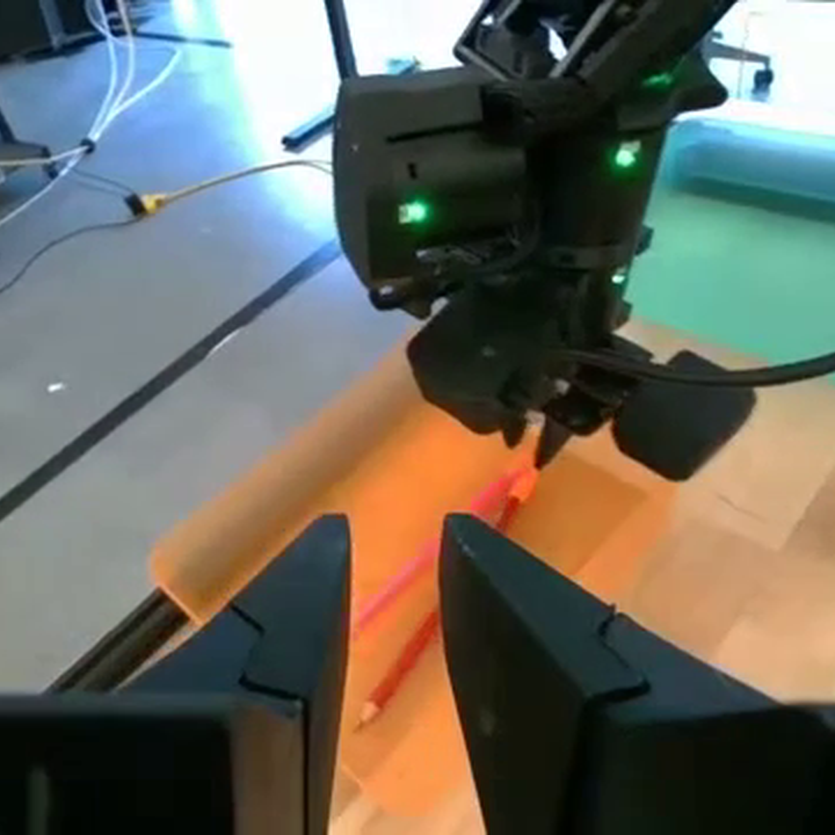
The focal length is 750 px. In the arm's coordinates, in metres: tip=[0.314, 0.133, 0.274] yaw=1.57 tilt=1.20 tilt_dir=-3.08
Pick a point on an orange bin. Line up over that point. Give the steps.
Orange bin: at (381, 462)
Spot straight below the gripper: below the image
Offset right in the image ≈ -0.022 m
Offset up in the image ≈ 0.292 m
Image right, in the arm's axes = (cos(yaw), sin(yaw)) = (cos(1.57), sin(1.57)) = (0.001, 1.000)
Image up, in the arm's axes = (-sin(yaw), cos(yaw)) = (-1.000, 0.001)
Move = offset right · image right + offset up · image up = -0.022 · (0.001, 1.000) + 0.292 · (-1.000, 0.001) = (-0.292, -0.022) m
New position = tip + move = (0.314, 0.133) + (-0.292, -0.022) = (0.022, 0.111) m
Length of the move = √((-0.292)² + (-0.022)²) = 0.293 m
Lined up to begin with (within 0.02 m)? 0.293 ≥ 0.02, so no
